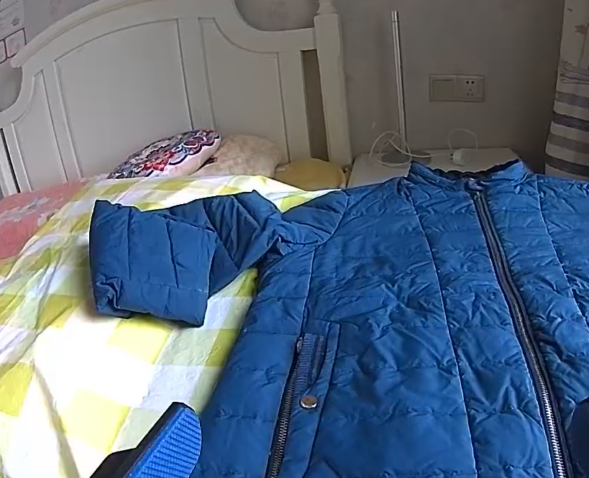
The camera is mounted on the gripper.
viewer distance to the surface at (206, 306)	46.1 cm
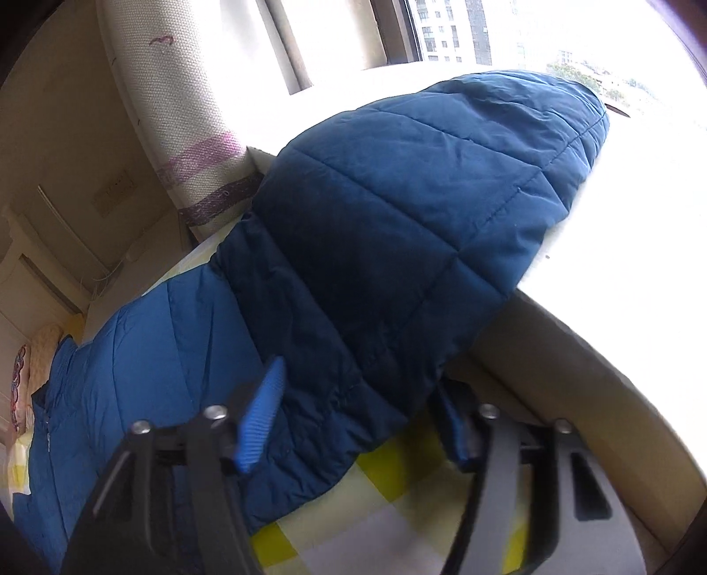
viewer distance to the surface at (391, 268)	9.0 cm
